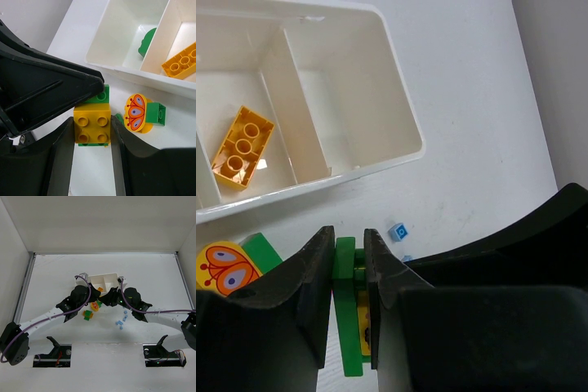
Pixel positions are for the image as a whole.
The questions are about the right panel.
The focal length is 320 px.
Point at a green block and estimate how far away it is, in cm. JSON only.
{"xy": [264, 249], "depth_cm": 25.3}
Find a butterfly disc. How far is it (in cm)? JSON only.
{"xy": [222, 268], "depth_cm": 23.3}
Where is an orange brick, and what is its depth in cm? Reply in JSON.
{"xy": [242, 147], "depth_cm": 26.5}
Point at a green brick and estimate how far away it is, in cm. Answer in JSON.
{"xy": [346, 326], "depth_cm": 12.5}
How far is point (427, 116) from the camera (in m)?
0.440
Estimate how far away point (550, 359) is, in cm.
2.9
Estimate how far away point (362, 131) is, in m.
0.335
